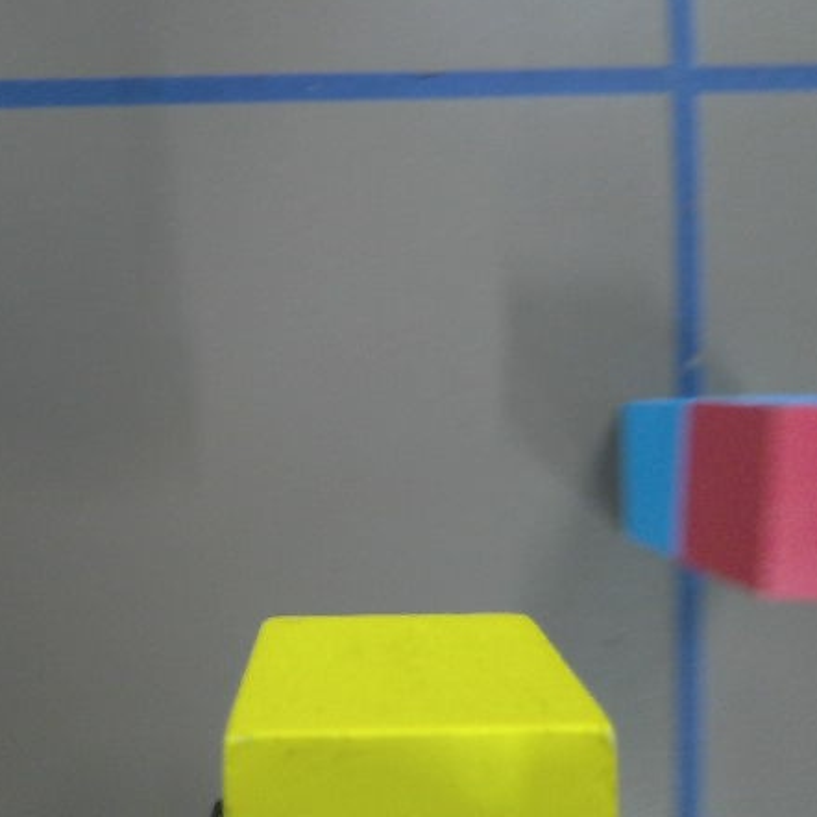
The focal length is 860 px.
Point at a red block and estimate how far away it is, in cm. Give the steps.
Location: (808, 498)
Edges: (808, 600), (810, 406)
Apparent span = sqrt((810 - 808)^2 + (600 - 406)^2) = 194 px
True span: about 5.0 cm
Distance = focal length * true span / apparent span = 860 * 5.0 / 194 = 22.2 cm
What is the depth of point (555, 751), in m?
0.10
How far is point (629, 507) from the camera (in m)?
0.31
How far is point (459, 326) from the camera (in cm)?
31.5
